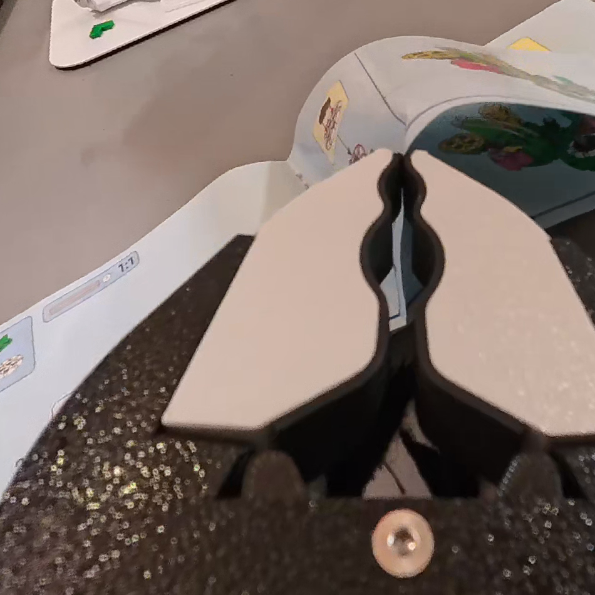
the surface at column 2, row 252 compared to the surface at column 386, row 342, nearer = surface at column 386, row 342
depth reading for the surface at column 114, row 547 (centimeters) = 6.4
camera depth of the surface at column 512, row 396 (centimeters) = 6.7
